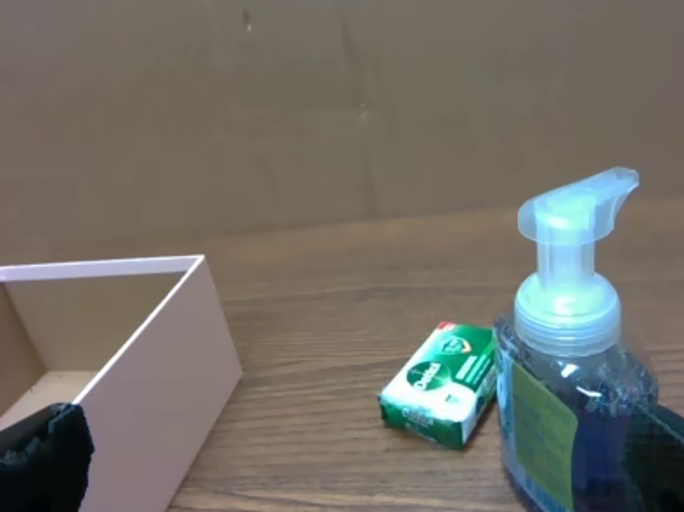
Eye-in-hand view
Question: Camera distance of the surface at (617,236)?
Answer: Roughly 51.5 centimeters from the viewpoint.

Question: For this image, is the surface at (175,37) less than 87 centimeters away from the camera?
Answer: Yes

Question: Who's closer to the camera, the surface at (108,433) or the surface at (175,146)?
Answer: Going with the surface at (108,433).

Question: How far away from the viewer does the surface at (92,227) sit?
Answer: That's 72.5 centimeters.

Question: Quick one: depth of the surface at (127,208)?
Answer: Around 70.1 centimeters.

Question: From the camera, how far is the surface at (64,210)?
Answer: The depth is 71.9 centimeters.

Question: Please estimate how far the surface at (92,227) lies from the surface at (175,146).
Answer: Roughly 17.7 centimeters in a straight line.

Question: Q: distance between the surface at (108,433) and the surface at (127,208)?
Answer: About 47.1 centimeters.

